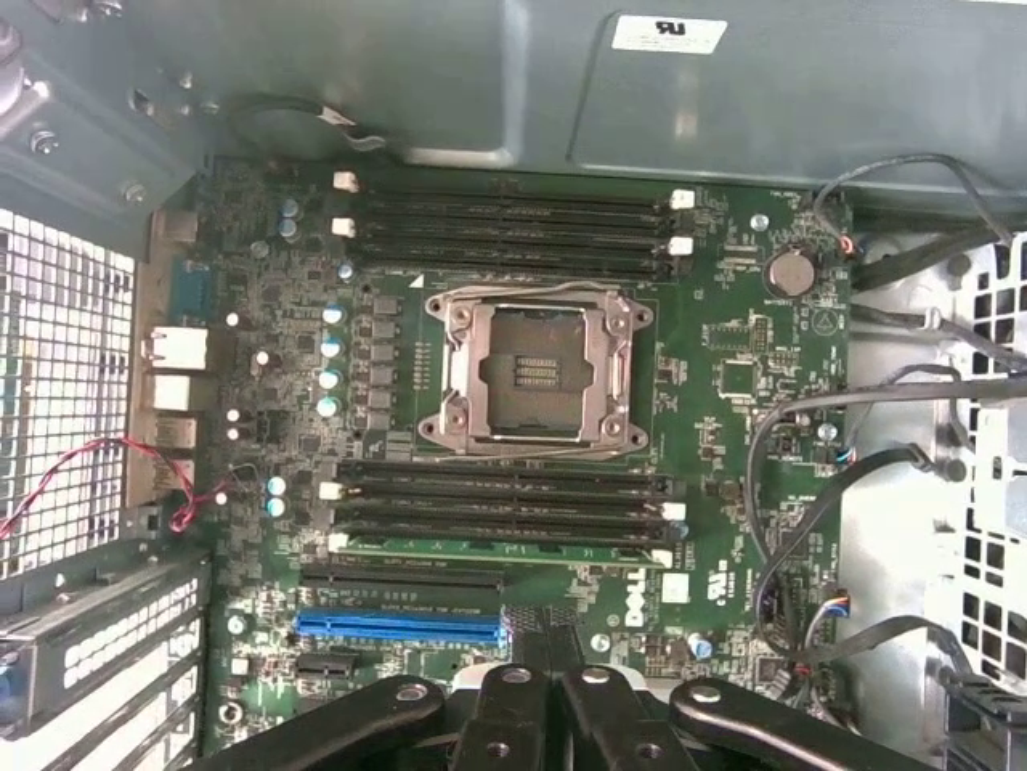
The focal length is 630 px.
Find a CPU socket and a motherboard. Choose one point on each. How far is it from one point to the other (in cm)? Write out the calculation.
CPU socket: pixel (536, 362), depth ≈ 28.7 cm
Motherboard: pixel (493, 384), depth ≈ 28.5 cm
Difference across the image ≈ 2.2 cm
Depth difference = 28.7 − 28.5 = 0.2 cm
Distance = √(difference across the image² + depth difference²) = √(2.2² + 0.2²) = 2.2 cm
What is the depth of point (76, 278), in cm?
21.7
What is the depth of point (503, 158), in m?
0.283
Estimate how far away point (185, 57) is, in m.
0.206
